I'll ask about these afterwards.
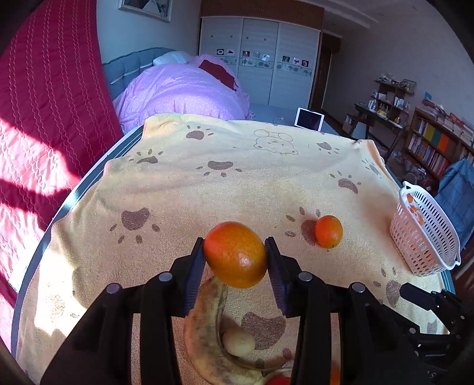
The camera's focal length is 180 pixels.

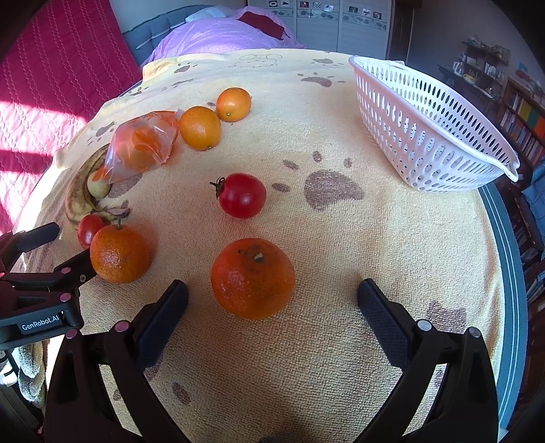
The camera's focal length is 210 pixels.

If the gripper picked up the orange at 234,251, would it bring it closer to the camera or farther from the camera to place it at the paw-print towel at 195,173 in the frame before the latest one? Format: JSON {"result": "farther"}
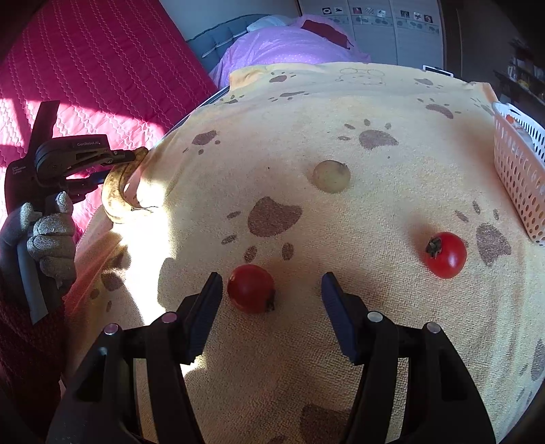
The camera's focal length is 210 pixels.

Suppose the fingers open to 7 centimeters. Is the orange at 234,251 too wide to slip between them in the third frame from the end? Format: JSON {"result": false}
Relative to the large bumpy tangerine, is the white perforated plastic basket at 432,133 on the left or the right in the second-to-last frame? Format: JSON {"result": "right"}
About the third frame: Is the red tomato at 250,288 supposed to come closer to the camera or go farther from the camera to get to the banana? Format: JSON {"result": "farther"}
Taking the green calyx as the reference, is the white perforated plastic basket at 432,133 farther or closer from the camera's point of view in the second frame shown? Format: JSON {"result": "closer"}
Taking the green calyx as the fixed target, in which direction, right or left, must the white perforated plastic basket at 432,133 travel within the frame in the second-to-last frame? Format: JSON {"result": "left"}
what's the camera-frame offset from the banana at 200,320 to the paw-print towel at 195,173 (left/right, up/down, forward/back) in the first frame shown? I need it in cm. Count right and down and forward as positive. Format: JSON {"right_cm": -3.6, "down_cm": -13.3, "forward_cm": 16.6}
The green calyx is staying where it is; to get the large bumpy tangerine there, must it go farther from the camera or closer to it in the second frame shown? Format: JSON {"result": "farther"}
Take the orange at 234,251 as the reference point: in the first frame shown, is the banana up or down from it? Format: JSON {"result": "down"}
